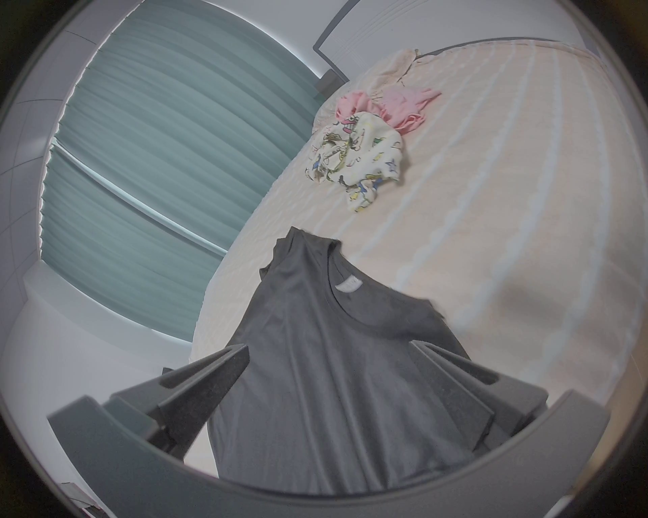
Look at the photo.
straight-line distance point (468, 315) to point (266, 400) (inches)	12
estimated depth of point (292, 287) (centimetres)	32
